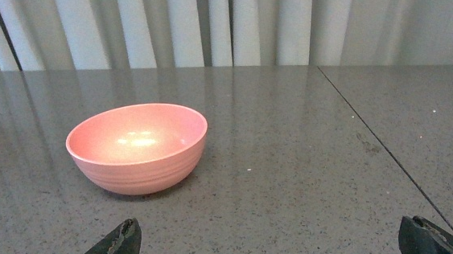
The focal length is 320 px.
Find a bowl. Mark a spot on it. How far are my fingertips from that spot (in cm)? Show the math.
Where the fingertips would meet: pixel (259, 225), depth ≈ 10.0 cm
Bowl: pixel (134, 149), depth ≈ 37.6 cm
Forward = object depth - fingertip depth = 37.6 - 10.0 = 27.6 cm
Right of the fingertips ≈ -12.5 cm
Down from the fingertips ≈ -2.7 cm
Total distance = √(forward² + right² + down²) = √(27.6² + (-12.5)² + (-2.7)²) = 30.4 cm
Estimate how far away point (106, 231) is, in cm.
27.6
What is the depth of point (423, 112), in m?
0.488
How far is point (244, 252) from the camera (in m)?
0.254
